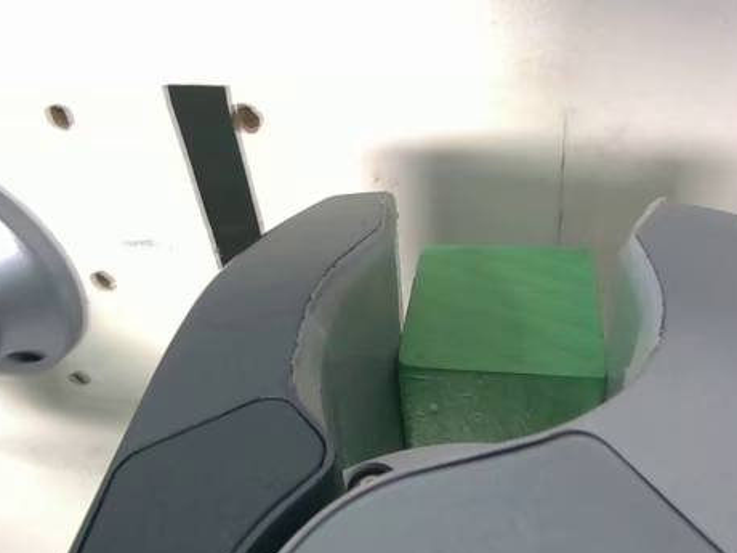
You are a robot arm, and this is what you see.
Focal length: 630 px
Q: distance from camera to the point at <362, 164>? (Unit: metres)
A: 0.18
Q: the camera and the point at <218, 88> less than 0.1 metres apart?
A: no
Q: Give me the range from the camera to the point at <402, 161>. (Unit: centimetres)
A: 17
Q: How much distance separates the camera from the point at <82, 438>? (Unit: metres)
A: 0.32
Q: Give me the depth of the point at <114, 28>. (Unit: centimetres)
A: 17
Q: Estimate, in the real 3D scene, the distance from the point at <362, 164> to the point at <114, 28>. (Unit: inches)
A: 3
